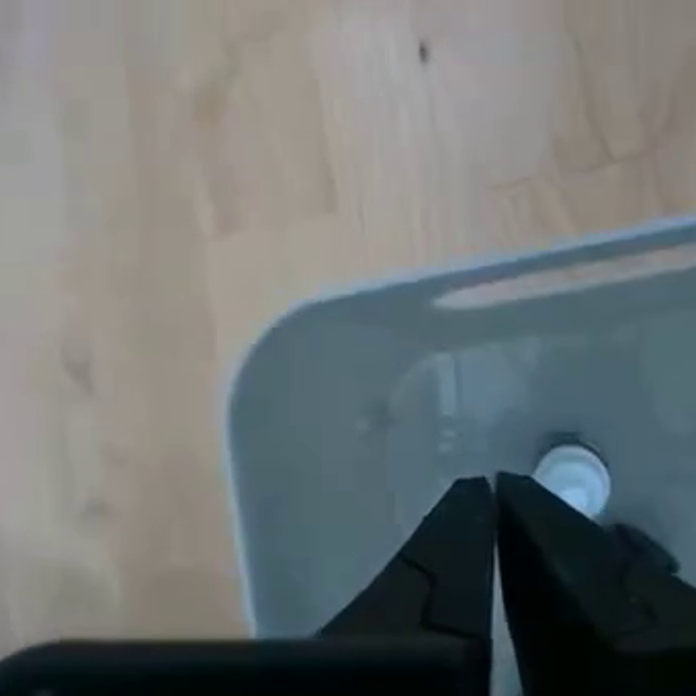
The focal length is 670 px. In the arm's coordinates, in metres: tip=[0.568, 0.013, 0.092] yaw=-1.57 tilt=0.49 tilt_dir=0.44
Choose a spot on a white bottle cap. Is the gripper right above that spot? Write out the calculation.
White bottle cap: pixel (570, 477)
Where the gripper would land: (520, 471)
Offset right in the picture ≈ 0.013 m
Offset up in the picture ≈ -0.001 m
Picture right, in the arm's axes = (cos(yaw), sin(yaw)) = (cos(-1.57), sin(-1.57)) = (0.001, -1.000)
Picture up, in the arm's axes = (-sin(yaw), cos(yaw)) = (1.000, 0.001)
Move = offset right × picture right + offset up × picture up = 0.013 × (0.001, -1.000) + (-0.001) × (1.000, 0.001) = (-0.001, -0.013) m
Goal = tip + move = (0.568, 0.013) + (-0.001, -0.013) = (0.567, 0.000) m
Length of the move = √((-0.001)² + (-0.013)²) = 0.013 m
Lined up (within 0.02 m)? 0.013 < 0.02, so yes
